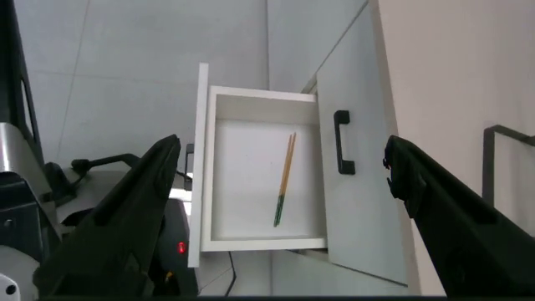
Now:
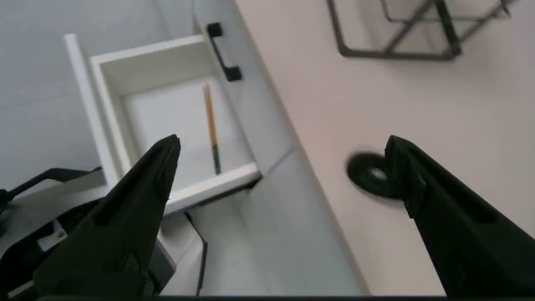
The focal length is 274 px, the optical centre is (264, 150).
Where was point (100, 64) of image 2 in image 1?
[217, 95]
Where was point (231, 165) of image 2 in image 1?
[291, 224]
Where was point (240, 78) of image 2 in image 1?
[352, 173]
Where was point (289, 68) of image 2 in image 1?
hidden
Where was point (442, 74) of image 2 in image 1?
out of view
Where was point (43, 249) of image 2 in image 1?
hidden
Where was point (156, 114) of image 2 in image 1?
[241, 146]
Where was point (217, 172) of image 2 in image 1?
[275, 224]
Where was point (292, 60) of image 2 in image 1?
hidden
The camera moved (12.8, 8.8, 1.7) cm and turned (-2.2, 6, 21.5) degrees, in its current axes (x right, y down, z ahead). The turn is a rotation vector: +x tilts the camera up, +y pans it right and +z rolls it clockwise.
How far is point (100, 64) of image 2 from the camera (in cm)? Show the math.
In image 1: (217, 95)
Lens distortion: small
Corrected for the turn = (217, 95) rotated by (2.2, -6, -21.5) degrees = (167, 110)
Disparity in x = 167 - 100 = 67 px
Pixels from centre = 167 - 264 = -97 px
Depth = (focal length * move right - pixels from centre * move ahead) / disparity = (274 * 12.8 - (-97) * 1.7) / 67 = (3507.2 - (-164.9)) / 67 = 3672.1 / 67 = 54.8 cm
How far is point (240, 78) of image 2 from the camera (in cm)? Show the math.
In image 1: (352, 173)
Lens distortion: small
Corrected for the turn = (352, 173) rotated by (2.2, -6, -21.5) degrees = (322, 135)
Disparity in x = 322 - 240 = 82 px
Pixels from centre = 322 - 264 = 58 px
Depth = (focal length * move right - pixels from centre * move ahead) / disparity = (274 * 12.8 - 58 * 1.7) / 82 = (3507.2 - 98.6) / 82 = 3408.6 / 82 = 41.6 cm
